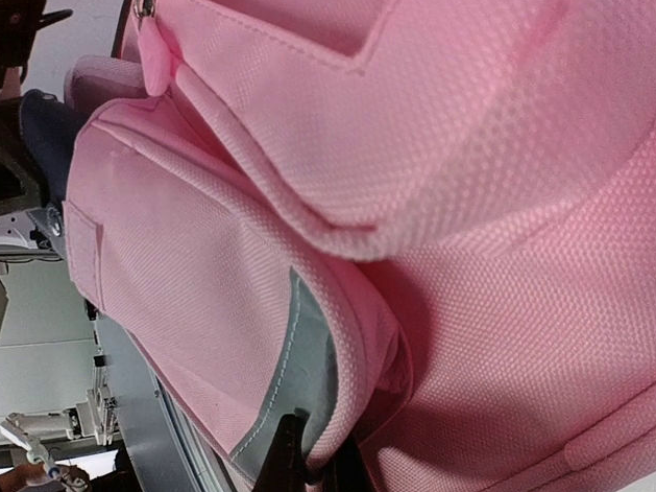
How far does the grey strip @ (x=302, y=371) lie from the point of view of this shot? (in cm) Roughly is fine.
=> About 8 cm from the camera.
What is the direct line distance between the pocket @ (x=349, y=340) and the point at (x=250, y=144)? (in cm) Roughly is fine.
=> It's about 5 cm.
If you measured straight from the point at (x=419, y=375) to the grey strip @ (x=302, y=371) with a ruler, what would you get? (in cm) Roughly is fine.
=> My estimate is 3 cm.
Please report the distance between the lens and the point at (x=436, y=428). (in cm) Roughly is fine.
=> Estimated at 8 cm.
